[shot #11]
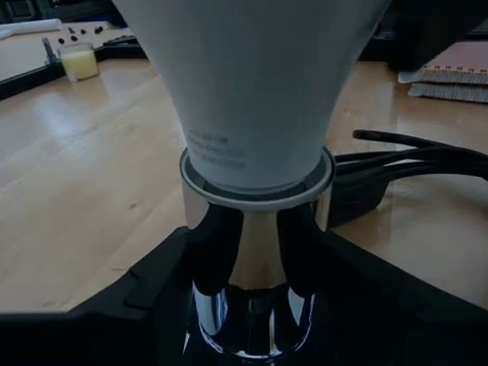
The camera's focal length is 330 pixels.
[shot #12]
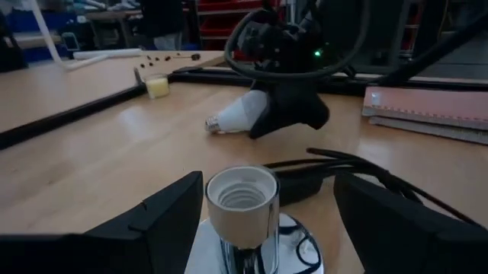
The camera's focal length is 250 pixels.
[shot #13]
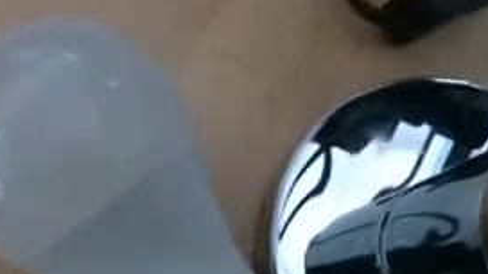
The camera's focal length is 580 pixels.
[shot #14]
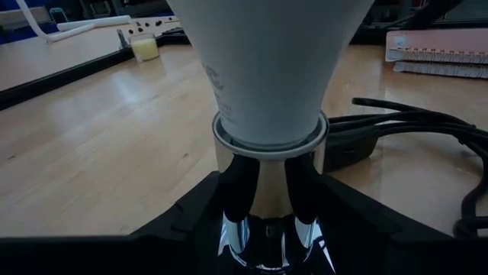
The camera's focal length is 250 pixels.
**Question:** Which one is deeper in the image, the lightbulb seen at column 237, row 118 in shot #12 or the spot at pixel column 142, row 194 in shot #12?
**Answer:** The lightbulb seen at column 237, row 118 in shot #12

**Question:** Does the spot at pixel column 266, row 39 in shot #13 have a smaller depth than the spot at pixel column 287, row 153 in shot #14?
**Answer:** No

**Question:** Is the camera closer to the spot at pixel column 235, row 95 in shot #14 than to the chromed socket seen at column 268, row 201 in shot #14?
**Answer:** Yes

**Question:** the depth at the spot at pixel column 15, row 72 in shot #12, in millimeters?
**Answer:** 895 mm

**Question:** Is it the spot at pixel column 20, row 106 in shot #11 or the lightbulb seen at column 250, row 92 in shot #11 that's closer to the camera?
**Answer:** The lightbulb seen at column 250, row 92 in shot #11

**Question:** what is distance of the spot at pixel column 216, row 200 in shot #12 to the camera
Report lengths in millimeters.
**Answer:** 134 mm

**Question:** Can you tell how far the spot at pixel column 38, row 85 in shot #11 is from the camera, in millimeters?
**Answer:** 451 mm

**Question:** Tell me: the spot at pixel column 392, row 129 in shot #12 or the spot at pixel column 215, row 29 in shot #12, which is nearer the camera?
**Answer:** The spot at pixel column 392, row 129 in shot #12

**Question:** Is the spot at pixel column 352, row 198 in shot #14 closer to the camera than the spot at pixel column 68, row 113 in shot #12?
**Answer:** Yes

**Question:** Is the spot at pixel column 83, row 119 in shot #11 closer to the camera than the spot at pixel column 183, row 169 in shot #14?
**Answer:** No

